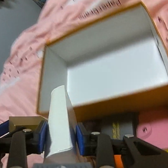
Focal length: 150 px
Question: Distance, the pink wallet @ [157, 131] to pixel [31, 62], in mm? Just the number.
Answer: 501

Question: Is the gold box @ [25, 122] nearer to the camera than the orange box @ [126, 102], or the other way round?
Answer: gold box

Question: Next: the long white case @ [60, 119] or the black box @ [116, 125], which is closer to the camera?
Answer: long white case

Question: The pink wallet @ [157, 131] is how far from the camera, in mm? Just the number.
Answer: 272

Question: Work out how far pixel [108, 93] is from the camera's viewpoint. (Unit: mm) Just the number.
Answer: 397

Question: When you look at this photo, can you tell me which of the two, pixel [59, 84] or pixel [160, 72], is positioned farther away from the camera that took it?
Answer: pixel [59, 84]

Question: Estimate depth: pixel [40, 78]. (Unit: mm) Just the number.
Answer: 386

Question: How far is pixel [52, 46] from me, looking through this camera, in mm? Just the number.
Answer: 445

